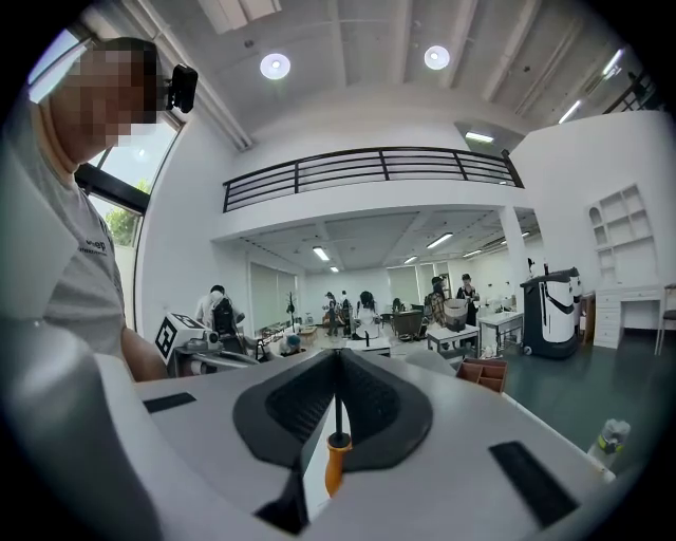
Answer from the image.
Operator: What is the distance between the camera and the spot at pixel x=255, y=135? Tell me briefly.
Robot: In camera coordinates, the spot at pixel x=255, y=135 has a depth of 2.67 m.
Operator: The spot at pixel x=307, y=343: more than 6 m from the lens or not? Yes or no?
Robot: no
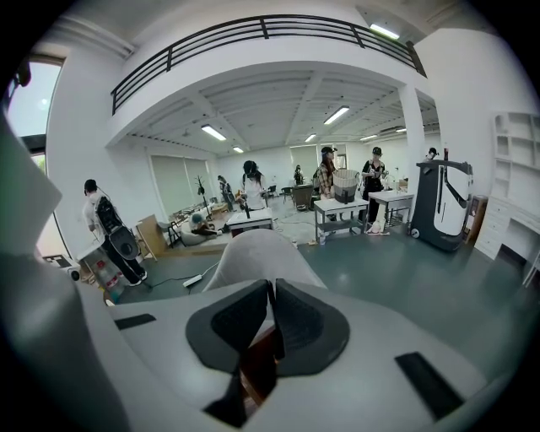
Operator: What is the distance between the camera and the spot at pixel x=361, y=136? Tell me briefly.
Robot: In camera coordinates, the spot at pixel x=361, y=136 has a depth of 4.39 m.
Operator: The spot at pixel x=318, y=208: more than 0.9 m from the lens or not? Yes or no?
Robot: yes
